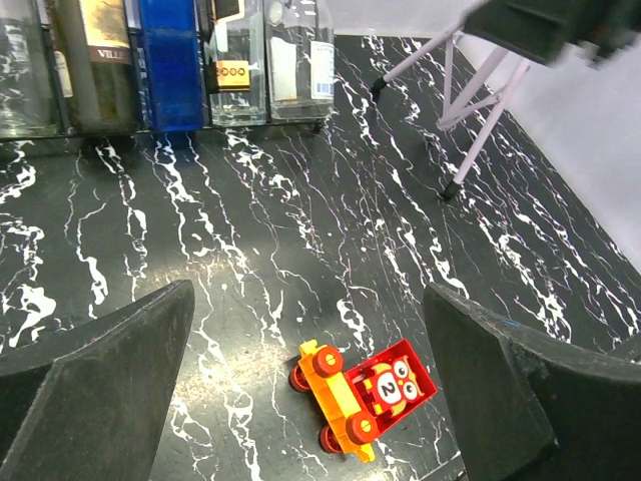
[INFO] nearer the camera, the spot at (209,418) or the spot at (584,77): The spot at (209,418).
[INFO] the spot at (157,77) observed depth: 44.4 centimetres.
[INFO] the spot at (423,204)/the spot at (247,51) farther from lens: The spot at (423,204).
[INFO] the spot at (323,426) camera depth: 38.8 centimetres.
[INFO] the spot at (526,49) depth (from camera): 25.7 centimetres.
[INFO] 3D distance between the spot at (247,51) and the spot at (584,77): 62.6 centimetres.
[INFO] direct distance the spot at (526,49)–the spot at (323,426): 36.1 centimetres.
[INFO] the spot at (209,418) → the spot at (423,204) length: 41.3 centimetres.
